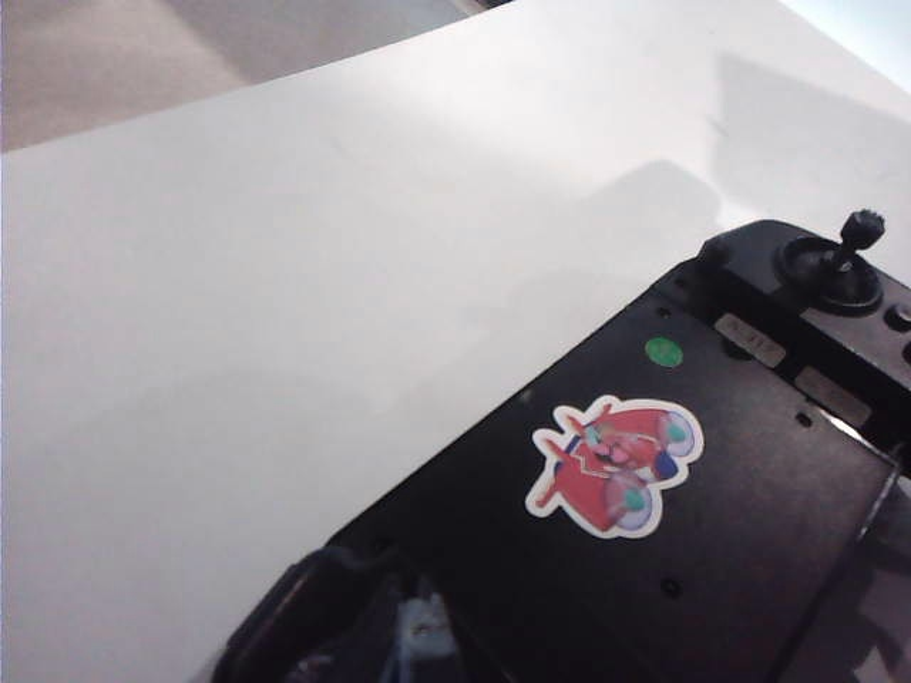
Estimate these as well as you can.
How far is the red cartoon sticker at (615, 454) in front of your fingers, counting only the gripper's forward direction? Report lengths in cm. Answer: Approximately 5.5cm
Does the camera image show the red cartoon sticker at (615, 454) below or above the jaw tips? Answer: Above
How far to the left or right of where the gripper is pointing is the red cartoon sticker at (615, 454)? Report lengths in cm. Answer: 4.3cm right
